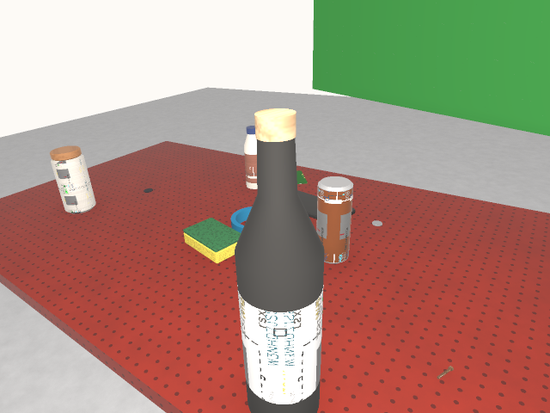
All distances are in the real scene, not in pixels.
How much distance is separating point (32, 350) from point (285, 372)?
1.385 m

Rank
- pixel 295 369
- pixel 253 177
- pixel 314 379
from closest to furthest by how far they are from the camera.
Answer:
pixel 295 369, pixel 314 379, pixel 253 177

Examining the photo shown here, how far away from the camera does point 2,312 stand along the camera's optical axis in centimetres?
151.3

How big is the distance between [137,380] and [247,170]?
549 mm

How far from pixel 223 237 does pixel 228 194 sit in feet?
0.805

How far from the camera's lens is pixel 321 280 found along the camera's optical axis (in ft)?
1.059

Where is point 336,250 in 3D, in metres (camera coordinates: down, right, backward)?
(0.070, 0.096, -0.611)

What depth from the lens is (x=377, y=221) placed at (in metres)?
0.746

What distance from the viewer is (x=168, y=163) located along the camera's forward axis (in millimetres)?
1093

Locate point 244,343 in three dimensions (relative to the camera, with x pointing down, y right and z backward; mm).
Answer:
(127, -28, -352)

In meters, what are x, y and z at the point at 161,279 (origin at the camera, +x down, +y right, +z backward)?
(0.116, -0.180, -0.598)

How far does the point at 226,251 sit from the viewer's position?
0.637 meters

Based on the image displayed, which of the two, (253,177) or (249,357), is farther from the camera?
(253,177)

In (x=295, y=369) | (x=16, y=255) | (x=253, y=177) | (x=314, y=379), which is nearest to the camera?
(x=295, y=369)

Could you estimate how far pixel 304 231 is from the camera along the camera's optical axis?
0.981 ft

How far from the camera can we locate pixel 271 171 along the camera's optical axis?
0.280 m

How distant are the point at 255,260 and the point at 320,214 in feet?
1.027

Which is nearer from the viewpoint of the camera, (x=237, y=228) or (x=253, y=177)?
(x=237, y=228)

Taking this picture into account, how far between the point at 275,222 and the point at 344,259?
36.0 cm

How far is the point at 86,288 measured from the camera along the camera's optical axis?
579mm

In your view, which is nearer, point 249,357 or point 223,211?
point 249,357

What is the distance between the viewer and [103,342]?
48.0 cm
